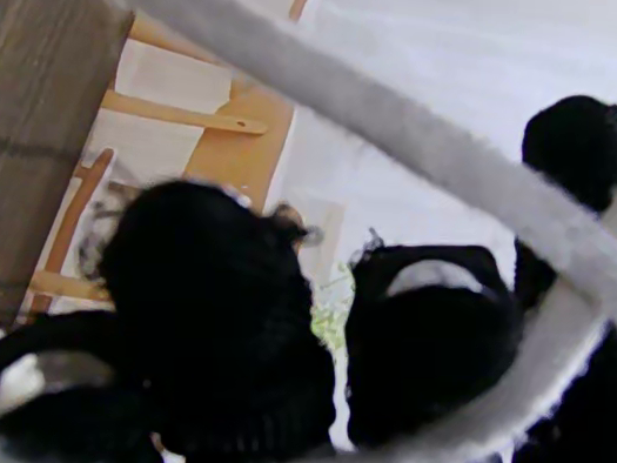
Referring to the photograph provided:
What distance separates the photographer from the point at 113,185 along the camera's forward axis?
1.231 ft

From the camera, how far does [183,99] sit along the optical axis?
0.386 m

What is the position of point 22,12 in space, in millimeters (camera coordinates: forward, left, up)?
(296, 126, 97)

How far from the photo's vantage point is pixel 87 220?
1.216 ft

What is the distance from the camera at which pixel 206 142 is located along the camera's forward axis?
375 mm

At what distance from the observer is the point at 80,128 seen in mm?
374

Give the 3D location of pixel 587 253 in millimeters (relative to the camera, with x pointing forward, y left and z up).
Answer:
(84, -38, -3)

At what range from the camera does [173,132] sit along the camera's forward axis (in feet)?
1.242

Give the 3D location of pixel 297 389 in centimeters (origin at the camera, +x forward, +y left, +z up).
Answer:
(8.3, 0.1, -2.1)

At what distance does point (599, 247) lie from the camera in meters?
0.084

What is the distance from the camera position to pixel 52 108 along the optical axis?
1.107 feet

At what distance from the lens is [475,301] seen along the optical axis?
3.27 inches
